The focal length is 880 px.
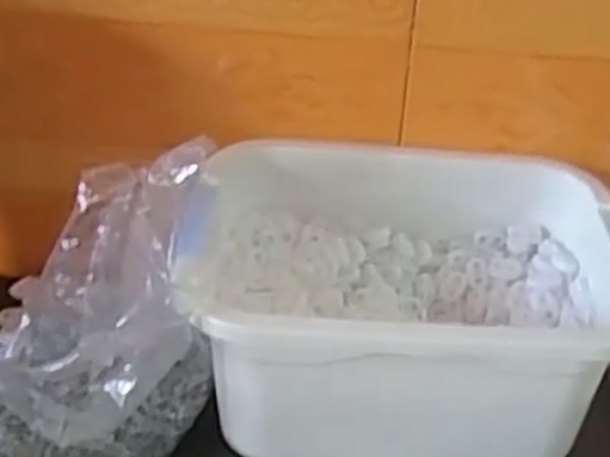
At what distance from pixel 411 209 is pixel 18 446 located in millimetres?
280

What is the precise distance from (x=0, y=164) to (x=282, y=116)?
7.57 inches

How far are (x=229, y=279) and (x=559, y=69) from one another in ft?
0.80

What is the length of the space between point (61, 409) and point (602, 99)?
378 millimetres

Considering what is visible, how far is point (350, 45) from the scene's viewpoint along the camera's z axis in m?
0.55

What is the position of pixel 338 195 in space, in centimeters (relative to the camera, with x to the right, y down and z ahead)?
(2.3, -2.2, 57.8)

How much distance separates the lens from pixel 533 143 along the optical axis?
22.80 inches

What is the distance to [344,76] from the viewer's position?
56.2 cm

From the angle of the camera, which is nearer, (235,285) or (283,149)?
(235,285)

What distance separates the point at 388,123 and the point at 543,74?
0.10 meters

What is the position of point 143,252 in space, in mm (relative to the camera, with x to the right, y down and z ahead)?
(-84, 13, 476)

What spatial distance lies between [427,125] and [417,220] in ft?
0.21

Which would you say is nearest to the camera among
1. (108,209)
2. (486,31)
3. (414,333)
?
(414,333)

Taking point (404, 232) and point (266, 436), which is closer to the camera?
point (266, 436)

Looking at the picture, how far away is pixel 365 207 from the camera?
58.4 centimetres

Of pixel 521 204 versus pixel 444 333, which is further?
pixel 521 204

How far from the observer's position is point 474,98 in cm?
56.3

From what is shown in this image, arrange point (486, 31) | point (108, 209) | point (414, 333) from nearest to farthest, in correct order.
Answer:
1. point (414, 333)
2. point (108, 209)
3. point (486, 31)

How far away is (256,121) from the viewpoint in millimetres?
582

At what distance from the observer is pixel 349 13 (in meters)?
0.54

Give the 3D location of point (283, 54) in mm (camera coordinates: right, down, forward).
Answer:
(-12, -108, 559)

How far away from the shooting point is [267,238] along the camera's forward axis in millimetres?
567

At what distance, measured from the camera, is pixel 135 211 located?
48.4cm
